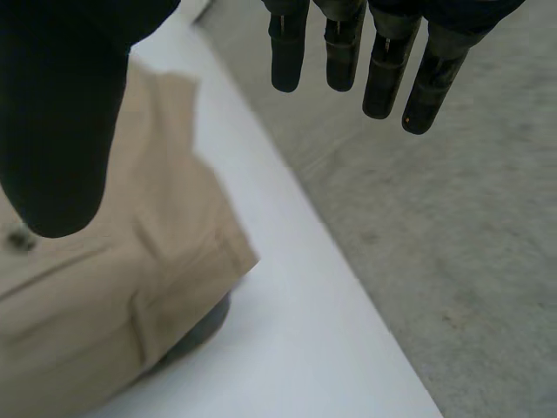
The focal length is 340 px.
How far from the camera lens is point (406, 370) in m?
0.629

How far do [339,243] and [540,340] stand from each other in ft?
1.232

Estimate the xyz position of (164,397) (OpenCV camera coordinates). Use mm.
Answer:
(-89, 154, 274)

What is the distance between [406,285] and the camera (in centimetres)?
66.9

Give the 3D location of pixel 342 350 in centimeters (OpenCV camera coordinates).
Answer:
(9.8, 21.1, 50.0)

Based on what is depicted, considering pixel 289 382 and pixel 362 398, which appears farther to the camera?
pixel 362 398

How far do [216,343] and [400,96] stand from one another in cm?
58.3

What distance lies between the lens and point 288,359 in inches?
15.67

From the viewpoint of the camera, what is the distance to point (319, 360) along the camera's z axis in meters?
0.440

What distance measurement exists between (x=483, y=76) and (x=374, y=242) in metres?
0.364

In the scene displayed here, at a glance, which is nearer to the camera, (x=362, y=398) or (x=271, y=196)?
(x=362, y=398)

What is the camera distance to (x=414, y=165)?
2.189 ft

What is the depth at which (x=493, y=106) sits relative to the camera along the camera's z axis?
599 mm

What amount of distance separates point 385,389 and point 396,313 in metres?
0.181

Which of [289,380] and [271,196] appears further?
[271,196]

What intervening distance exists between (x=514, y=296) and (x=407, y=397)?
249mm

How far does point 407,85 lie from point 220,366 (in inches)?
24.09

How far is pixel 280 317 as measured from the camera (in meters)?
0.442

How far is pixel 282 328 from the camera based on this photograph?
1.404ft

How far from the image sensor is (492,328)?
59.1 cm

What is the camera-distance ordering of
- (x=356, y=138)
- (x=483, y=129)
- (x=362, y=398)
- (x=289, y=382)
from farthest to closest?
(x=356, y=138)
(x=483, y=129)
(x=362, y=398)
(x=289, y=382)

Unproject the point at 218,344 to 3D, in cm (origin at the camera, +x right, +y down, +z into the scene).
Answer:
(-5.8, 13.8, 34.3)

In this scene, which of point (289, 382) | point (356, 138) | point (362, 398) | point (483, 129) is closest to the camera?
point (289, 382)
